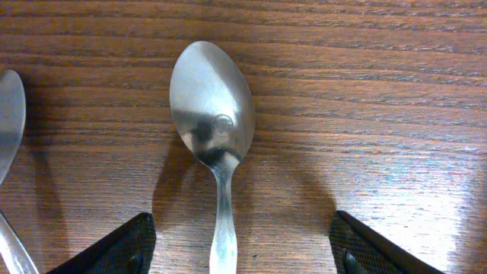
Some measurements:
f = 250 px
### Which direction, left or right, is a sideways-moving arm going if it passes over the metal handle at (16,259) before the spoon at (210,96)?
right

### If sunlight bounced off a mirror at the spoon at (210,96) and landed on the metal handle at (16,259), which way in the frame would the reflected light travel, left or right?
left

